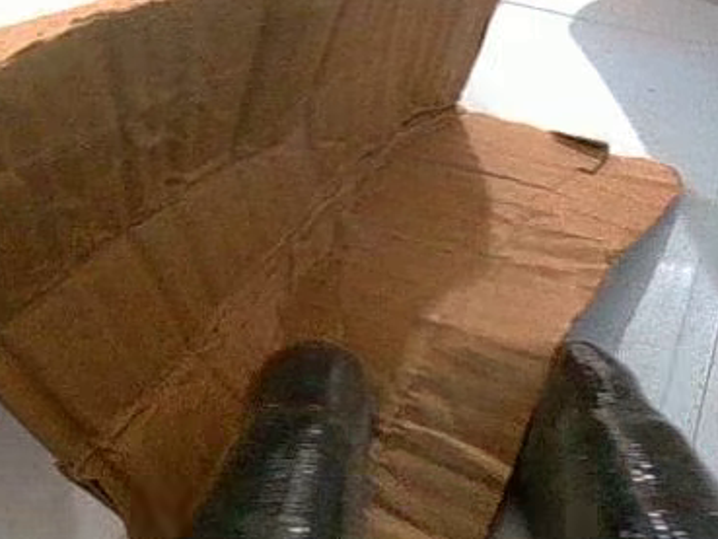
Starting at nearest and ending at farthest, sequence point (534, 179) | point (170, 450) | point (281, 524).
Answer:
point (281, 524)
point (170, 450)
point (534, 179)

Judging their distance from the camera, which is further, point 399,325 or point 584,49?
point 584,49

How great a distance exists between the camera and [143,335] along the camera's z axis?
95mm

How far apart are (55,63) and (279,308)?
49mm

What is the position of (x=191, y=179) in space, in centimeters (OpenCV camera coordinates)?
(-2.2, -1.1, 10.4)

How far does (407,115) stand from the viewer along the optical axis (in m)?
0.147

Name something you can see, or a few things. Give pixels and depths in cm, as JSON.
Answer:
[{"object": "brown cardboard scrap", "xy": [242, 224], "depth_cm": 11.3}]

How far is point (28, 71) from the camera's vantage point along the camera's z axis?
0.074 meters

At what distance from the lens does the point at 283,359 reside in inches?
3.77

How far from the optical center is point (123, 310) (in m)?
0.093

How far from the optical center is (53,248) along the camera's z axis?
0.276 ft

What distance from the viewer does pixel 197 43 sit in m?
0.094

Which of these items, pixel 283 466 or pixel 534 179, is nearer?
pixel 283 466

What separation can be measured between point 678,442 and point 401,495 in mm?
33

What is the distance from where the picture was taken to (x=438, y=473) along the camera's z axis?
0.096 metres

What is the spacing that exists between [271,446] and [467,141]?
0.088 meters

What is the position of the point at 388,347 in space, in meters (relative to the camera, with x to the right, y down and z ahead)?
(0.004, 0.011, 0.111)

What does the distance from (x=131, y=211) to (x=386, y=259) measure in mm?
43
